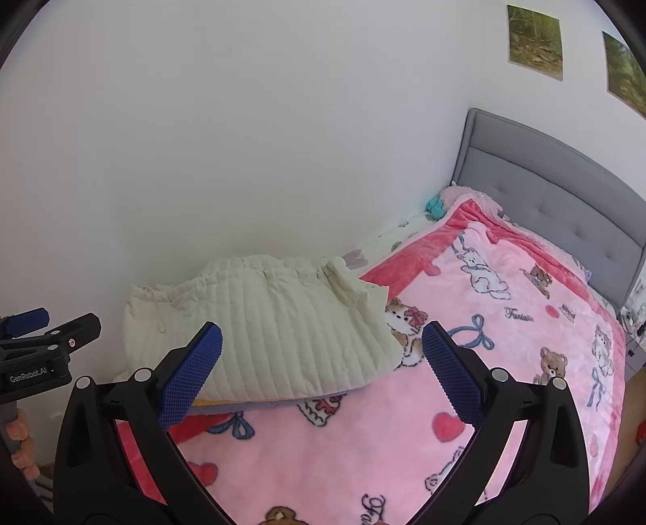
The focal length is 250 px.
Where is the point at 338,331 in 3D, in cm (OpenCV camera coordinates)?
(3.1, 12.5, 39.7)

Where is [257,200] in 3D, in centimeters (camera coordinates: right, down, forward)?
(-15.8, -14.0, 60.5)

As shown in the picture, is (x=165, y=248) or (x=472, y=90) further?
(x=472, y=90)

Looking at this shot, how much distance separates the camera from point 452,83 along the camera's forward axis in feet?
3.032

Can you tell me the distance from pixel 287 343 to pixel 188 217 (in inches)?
14.03

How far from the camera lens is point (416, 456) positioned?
339 mm

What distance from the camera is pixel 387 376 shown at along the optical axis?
1.635 ft

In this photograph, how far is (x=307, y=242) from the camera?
2.638 feet

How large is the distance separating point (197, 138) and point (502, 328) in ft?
3.110

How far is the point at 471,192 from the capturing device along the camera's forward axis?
3.771ft

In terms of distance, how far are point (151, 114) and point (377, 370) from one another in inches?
23.84

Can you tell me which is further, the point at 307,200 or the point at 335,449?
the point at 307,200

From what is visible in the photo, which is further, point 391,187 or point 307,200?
point 391,187

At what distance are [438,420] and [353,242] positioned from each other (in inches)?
28.26

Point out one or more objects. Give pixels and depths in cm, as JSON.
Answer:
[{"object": "wall", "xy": [242, 141], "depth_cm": 49.8}, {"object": "pink blanket", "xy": [505, 323], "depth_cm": 60.2}]

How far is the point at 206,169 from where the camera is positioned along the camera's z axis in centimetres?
47.3

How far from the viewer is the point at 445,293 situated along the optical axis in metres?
0.719

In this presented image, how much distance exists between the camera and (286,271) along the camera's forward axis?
17.46 inches
